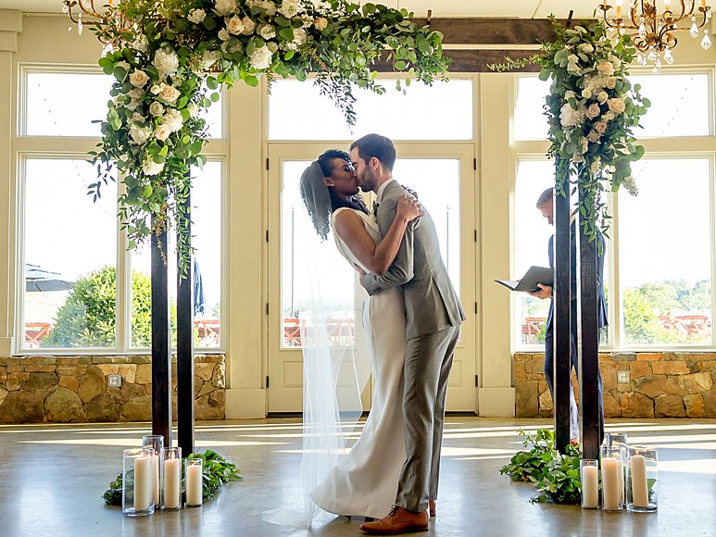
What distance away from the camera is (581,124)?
13.2 feet

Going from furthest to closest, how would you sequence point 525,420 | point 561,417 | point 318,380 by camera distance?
point 525,420
point 561,417
point 318,380

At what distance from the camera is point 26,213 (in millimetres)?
7273

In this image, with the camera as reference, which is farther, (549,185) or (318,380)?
(549,185)

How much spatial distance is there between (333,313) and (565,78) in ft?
5.20

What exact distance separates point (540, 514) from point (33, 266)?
5059mm

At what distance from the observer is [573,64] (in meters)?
4.00

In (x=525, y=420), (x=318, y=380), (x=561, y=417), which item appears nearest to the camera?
(x=318, y=380)

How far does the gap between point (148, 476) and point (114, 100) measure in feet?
5.66

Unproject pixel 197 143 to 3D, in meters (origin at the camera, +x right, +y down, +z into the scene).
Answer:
(-0.74, -0.58, 3.94)

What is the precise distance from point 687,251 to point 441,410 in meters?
4.64

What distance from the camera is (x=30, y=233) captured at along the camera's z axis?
7.28 metres

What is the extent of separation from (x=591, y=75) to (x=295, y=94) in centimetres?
391

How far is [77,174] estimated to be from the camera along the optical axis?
7378 millimetres

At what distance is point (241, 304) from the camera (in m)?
7.31

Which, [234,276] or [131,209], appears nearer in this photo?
[131,209]

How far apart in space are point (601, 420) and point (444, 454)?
1110 mm

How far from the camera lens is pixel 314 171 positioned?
369 cm

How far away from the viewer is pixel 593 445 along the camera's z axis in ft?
13.6

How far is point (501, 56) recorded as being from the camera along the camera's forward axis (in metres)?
5.04

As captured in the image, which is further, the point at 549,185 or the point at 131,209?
the point at 549,185

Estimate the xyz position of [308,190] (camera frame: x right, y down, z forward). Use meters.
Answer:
(-0.21, -0.34, 3.69)

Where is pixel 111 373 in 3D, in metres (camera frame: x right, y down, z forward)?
(-2.07, 0.89, 7.15)
